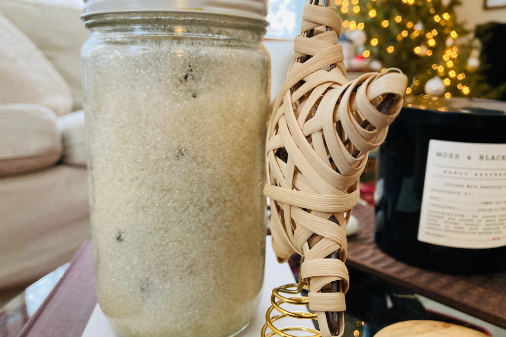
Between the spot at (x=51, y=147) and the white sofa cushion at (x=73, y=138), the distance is 0.3 ft.
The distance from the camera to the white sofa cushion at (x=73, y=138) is 4.5 ft.
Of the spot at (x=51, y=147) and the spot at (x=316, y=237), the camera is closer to the spot at (x=316, y=237).
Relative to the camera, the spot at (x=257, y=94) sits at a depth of 2.1 ft.
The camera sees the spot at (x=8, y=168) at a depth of 4.0 ft.
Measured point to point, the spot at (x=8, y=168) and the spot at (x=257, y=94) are 2.8 ft apart.
